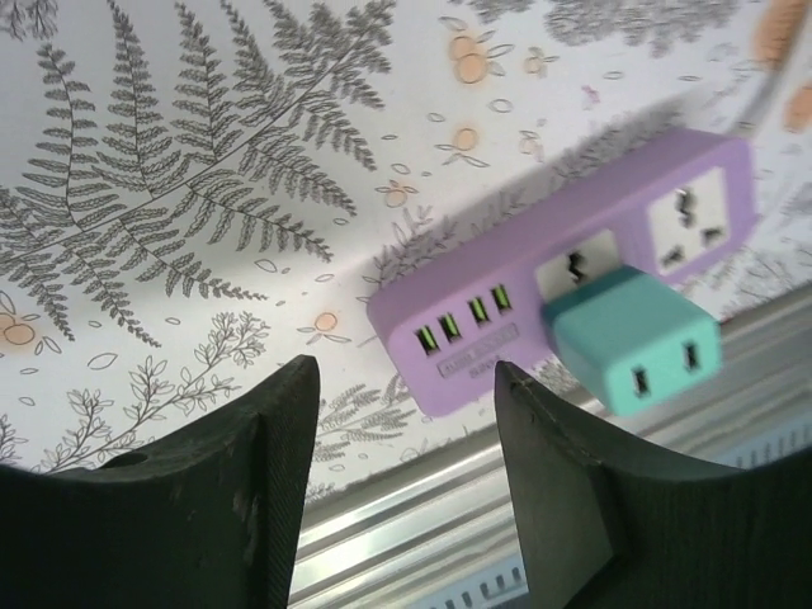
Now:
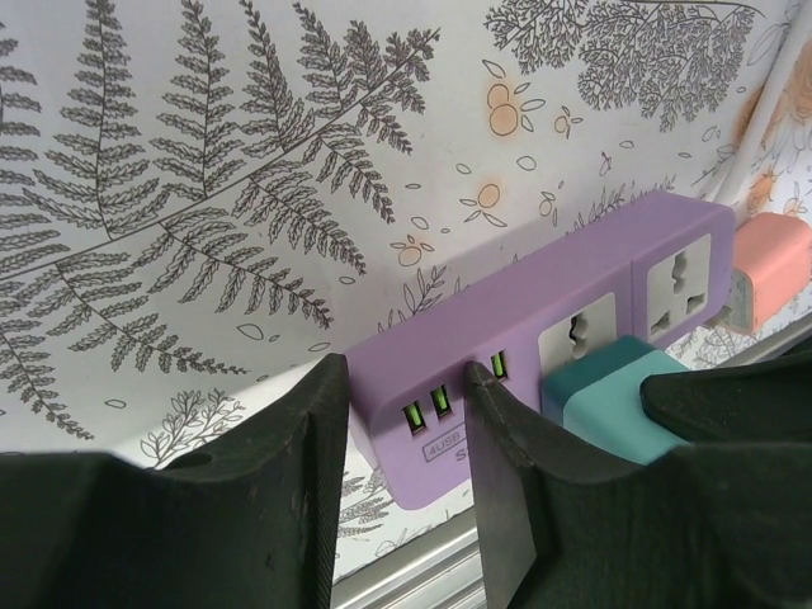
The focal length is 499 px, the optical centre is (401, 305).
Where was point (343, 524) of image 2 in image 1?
[366, 429]
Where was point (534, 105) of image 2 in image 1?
[501, 51]
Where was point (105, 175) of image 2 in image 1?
[143, 151]
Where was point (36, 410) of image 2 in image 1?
[120, 324]
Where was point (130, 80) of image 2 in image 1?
[150, 79]
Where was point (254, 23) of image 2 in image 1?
[234, 20]
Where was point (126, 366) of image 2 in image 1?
[176, 292]
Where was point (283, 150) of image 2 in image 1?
[272, 118]
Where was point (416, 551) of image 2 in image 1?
[440, 460]
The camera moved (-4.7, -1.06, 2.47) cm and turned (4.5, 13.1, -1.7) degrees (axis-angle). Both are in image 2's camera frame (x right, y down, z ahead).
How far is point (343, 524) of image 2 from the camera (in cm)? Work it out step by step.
In image 1: (366, 429)
Lens distortion: small
With the camera's turn undone = (366, 429) rotated by (-4.5, -13.1, 1.7) degrees = (240, 475)
Parallax in x = 240 - 343 = -103 px
Pixels from centre = 240 - 401 = -161 px
Depth = (focal length * move right - pixels from centre * move ahead) / parallax = (499 * (-4.7) - (-161) * 2.47) / (-103) = (-2345.3 - (-397.67)) / (-103) = -1947.63 / (-103) = 18.9 cm
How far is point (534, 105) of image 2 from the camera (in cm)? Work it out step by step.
In image 1: (501, 51)
Lens distortion: small
With the camera's turn undone = (501, 51) rotated by (-4.5, -13.1, 1.7) degrees = (391, 104)
Parallax in x = 391 - 534 = -143 px
Pixels from centre = 391 - 401 = -10 px
Depth = (focal length * move right - pixels from centre * move ahead) / parallax = (499 * (-4.7) - (-10) * 2.47) / (-143) = (-2345.3 - (-24.7)) / (-143) = -2320.6 / (-143) = 16.2 cm
